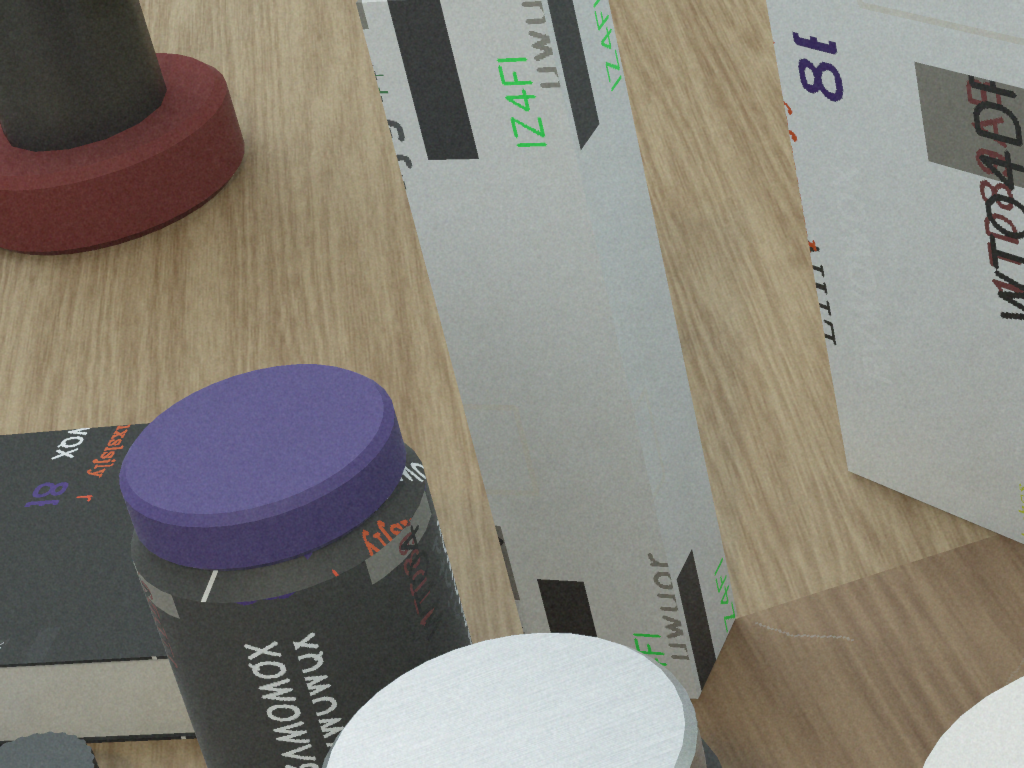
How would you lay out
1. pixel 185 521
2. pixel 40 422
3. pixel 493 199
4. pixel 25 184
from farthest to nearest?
pixel 25 184
pixel 40 422
pixel 493 199
pixel 185 521

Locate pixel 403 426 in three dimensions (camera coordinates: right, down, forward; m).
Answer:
(-0.035, 0.014, 0.794)

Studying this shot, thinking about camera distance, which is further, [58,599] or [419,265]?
[419,265]

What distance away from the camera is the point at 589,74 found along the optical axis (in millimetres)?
569

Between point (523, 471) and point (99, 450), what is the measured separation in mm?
193

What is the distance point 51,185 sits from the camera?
938 mm

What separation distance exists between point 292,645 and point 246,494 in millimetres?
35

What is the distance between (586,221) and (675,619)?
0.116 meters

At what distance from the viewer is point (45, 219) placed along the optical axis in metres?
0.946

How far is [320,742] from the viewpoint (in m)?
0.548

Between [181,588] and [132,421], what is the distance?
307 mm

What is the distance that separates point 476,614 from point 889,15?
207 millimetres

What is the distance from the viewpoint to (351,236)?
0.918 metres

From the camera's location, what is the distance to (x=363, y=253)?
35.60 inches

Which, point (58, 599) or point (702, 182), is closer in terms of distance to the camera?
point (58, 599)

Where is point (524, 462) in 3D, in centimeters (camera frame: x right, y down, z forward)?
(0.3, 2.0, 62.0)

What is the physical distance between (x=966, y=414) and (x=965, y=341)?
24mm

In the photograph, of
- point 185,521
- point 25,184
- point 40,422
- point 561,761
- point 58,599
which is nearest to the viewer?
point 561,761

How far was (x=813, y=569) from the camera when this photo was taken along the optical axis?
2.239 feet

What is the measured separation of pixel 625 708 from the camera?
0.461 metres

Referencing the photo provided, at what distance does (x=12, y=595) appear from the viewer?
2.311ft

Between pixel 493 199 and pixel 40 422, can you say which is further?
pixel 40 422

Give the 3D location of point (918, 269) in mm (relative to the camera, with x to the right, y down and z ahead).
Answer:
(106, -30, 648)
